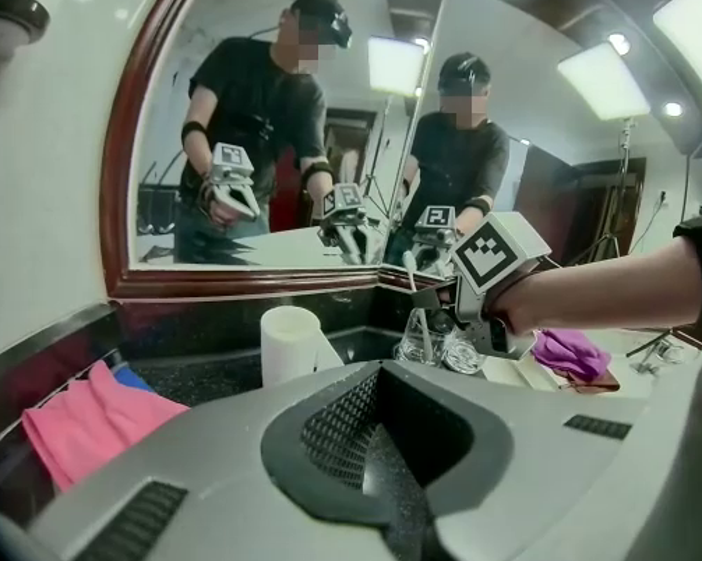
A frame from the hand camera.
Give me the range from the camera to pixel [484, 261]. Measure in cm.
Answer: 18.8cm
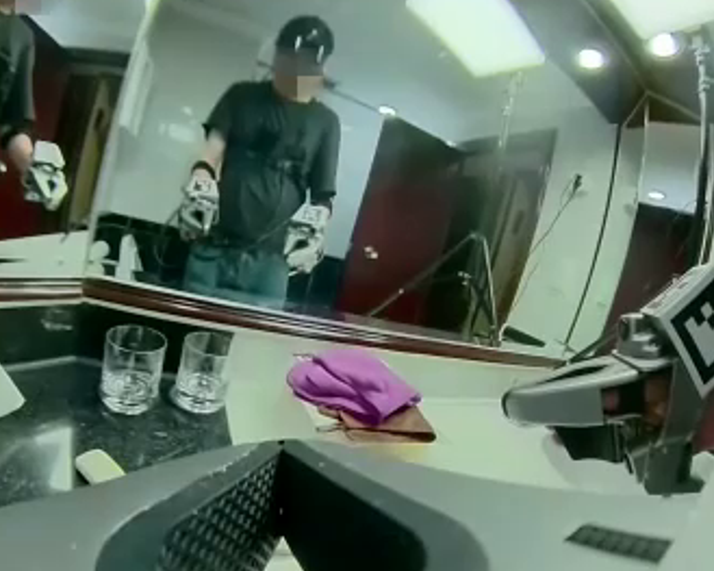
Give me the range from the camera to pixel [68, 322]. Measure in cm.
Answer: 34.0cm
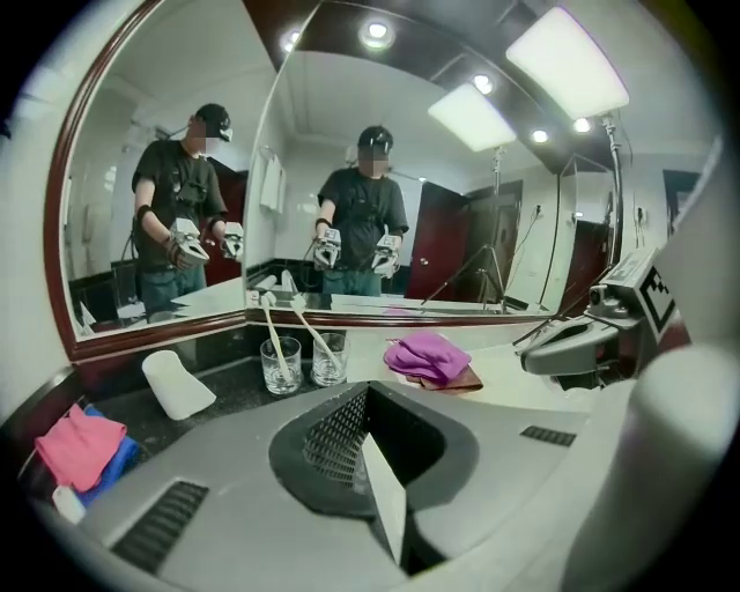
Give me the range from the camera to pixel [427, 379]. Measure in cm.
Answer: 30.9cm
